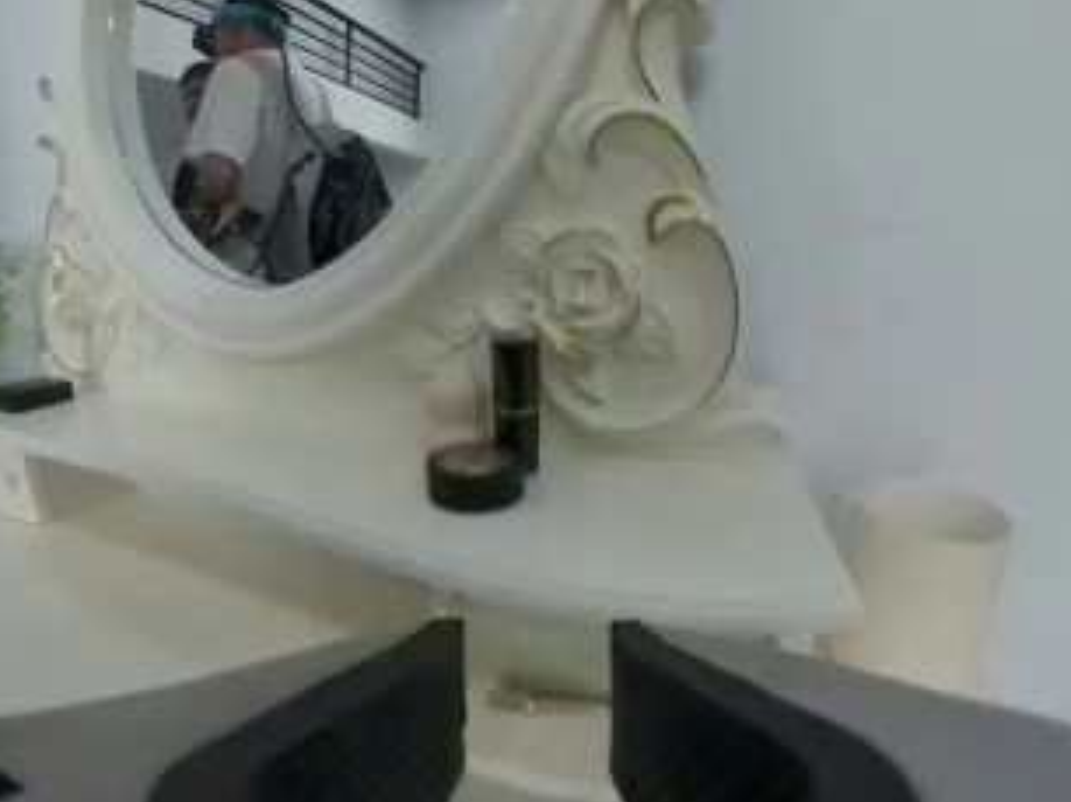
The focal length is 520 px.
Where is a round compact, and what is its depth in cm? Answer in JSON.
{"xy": [470, 478], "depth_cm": 23.8}
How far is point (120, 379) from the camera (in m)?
0.43
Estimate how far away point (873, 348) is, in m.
0.30
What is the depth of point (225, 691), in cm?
6.9
